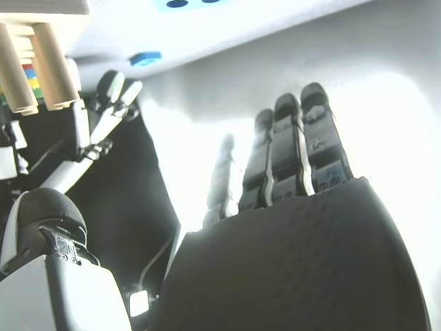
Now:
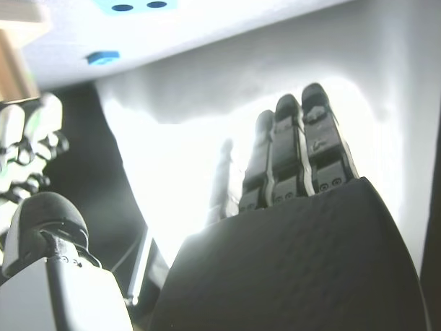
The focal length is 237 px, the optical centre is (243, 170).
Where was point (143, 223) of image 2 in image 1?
[176, 220]
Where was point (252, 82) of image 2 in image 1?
[294, 80]
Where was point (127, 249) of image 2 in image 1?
[160, 245]
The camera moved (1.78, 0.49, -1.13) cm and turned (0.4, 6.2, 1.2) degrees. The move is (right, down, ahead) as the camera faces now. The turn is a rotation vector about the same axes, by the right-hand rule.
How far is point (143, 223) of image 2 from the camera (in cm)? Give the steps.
In image 1: (176, 220)
Lens distortion: small
Without the rotation = (176, 220) rotated by (-0.4, -6.2, -1.2) degrees = (148, 225)
Shift in x = 148 - 143 = 5 px, too small to triangulate
Depth by eye ≈ 68.3 cm
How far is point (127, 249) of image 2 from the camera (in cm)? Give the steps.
In image 1: (160, 245)
Lens distortion: small
Without the rotation = (160, 245) rotated by (-0.4, -6.2, -1.2) degrees = (131, 252)
Shift in x = 131 - 127 = 4 px, too small to triangulate
Depth by eye ≈ 63.9 cm
